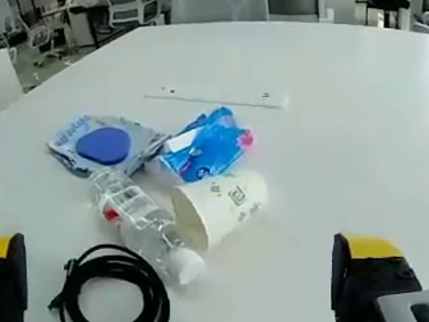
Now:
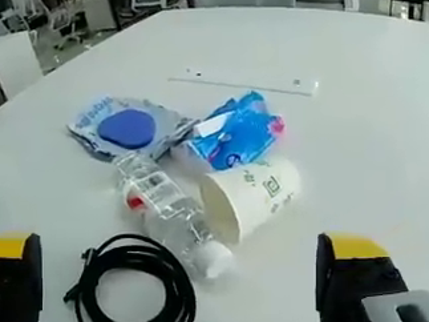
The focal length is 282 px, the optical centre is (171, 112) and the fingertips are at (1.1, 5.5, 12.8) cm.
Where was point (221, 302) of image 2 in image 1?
[193, 307]
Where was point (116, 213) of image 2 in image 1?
[94, 226]
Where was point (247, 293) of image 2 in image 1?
[219, 298]
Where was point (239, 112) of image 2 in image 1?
[208, 127]
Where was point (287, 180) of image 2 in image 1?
[253, 190]
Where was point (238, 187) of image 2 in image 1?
[205, 198]
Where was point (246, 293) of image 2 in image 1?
[218, 298]
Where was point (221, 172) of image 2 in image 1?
[190, 184]
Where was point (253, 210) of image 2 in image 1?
[220, 220]
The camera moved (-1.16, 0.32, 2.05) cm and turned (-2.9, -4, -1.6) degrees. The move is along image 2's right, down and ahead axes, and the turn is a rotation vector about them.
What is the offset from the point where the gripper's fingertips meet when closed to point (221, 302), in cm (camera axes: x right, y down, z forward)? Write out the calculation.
Same point in image 1: (193, 307)
Lens distortion: too large to triangulate
Depth ≈ 21.2 cm
Right of the camera ≈ 4.5 cm
Down from the camera ≈ 17.4 cm
Offset = (right, down, depth) - fingertips = (4.5, 17.4, 21.2) - (1.1, 5.5, 12.8) = (3.4, 11.9, 8.4) cm
If I closed now, would that point be between the fingertips? no
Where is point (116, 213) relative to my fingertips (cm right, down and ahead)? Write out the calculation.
Same point in image 1: (94, 226)
Lens distortion: too large to triangulate
Depth ≈ 33.0 cm
Right of the camera ≈ -6.9 cm
Down from the camera ≈ 12.6 cm
Offset = (right, down, depth) - fingertips = (-6.9, 12.6, 33.0) - (1.1, 5.5, 12.8) = (-8.0, 7.1, 20.2) cm
If I closed now, would that point be between the fingertips? no
